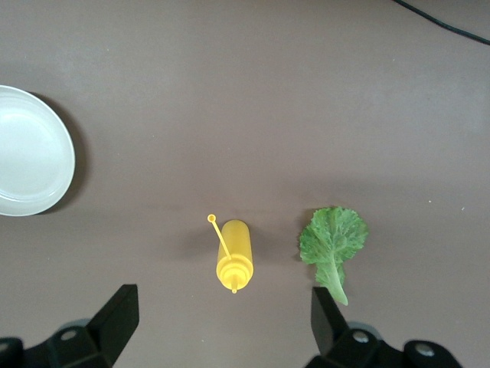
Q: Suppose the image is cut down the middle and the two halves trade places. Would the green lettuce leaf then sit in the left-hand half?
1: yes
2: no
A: 1
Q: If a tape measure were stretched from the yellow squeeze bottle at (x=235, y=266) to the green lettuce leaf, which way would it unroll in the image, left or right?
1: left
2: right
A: 2
